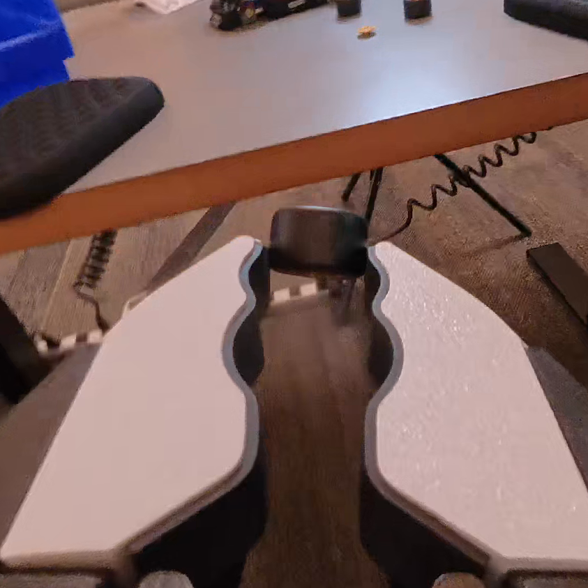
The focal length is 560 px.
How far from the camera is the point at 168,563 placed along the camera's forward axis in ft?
0.217

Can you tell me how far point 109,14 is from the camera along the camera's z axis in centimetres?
72.0

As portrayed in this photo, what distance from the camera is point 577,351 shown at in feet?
3.467

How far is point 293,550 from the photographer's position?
0.885 metres

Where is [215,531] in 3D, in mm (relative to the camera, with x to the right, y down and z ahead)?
(-9, 29, 70)

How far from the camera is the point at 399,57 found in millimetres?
412

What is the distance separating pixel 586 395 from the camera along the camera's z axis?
8.3 centimetres

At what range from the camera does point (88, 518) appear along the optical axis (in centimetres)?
6.7

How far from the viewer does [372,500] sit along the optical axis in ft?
0.237

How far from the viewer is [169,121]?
404mm

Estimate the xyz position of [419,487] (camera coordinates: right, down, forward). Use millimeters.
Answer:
(16, 24, 70)

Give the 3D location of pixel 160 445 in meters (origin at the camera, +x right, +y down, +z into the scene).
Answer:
(-0.018, 0.020, 0.076)
